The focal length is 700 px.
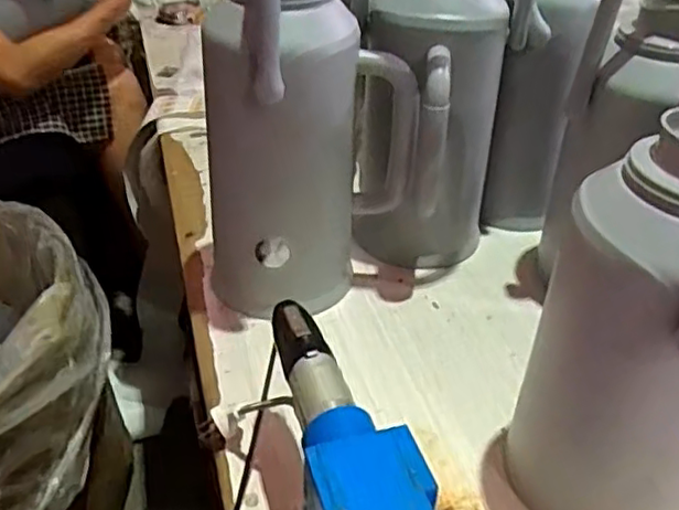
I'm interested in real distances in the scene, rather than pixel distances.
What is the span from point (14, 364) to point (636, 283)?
738 millimetres

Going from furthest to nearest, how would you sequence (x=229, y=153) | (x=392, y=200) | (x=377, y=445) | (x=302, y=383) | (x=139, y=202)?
(x=139, y=202), (x=392, y=200), (x=229, y=153), (x=302, y=383), (x=377, y=445)

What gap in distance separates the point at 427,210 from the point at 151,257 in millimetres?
833

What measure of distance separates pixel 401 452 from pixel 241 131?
1.167 feet

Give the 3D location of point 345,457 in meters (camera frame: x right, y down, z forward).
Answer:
(0.004, 0.124, 0.438)

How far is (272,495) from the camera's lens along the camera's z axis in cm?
62.4

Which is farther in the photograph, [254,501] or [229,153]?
[229,153]

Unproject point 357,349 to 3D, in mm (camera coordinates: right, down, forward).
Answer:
(20, 103, 776)

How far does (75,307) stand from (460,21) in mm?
620

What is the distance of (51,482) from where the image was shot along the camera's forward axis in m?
0.91

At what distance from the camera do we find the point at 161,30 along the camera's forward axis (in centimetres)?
161.9

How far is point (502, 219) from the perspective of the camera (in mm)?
964

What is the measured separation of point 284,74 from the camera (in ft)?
2.04

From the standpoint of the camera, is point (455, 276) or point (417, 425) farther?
point (455, 276)

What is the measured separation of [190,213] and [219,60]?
1.689 feet

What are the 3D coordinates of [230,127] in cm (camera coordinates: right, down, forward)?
(-10.3, -12.2, 66.1)

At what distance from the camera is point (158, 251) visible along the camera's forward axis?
142.6cm

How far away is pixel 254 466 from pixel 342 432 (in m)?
0.20

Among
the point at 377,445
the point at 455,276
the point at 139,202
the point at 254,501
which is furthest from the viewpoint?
the point at 139,202

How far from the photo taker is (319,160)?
0.71 m

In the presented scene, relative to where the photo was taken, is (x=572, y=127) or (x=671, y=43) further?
(x=572, y=127)

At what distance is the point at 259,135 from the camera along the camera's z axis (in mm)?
665

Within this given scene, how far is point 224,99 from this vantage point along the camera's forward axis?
633mm
